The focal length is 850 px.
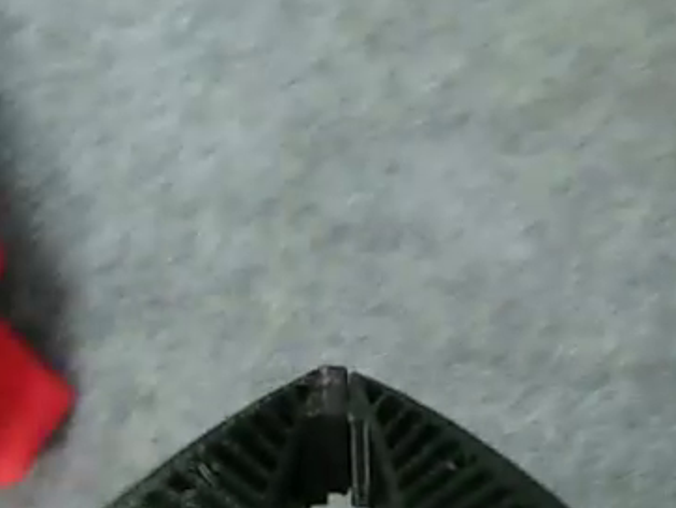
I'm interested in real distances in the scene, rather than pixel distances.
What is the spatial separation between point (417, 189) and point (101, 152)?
9.2 centimetres

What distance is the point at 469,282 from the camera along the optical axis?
0.253 meters

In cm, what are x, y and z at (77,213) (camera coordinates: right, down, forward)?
(-7.5, -1.2, 25.2)

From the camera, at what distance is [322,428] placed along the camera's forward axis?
4.61 inches

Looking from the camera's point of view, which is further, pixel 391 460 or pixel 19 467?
pixel 19 467

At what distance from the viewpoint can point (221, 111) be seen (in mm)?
247

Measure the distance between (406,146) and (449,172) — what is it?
15mm

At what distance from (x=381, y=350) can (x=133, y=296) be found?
7.5cm

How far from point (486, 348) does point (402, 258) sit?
0.037 m

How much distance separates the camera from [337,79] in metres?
0.245

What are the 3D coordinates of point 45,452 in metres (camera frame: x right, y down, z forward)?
(-0.086, 0.059, 0.263)

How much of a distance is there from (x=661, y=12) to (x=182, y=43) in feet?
0.458

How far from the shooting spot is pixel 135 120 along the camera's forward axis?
0.248m

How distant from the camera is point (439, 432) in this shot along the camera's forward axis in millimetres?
110

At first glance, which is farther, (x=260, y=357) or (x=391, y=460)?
(x=260, y=357)

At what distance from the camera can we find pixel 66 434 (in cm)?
26.2

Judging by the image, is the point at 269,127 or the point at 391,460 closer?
the point at 391,460

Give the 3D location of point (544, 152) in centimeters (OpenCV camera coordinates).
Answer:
(6.1, -3.0, 24.7)

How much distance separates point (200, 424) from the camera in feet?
0.854

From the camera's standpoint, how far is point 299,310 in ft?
0.836
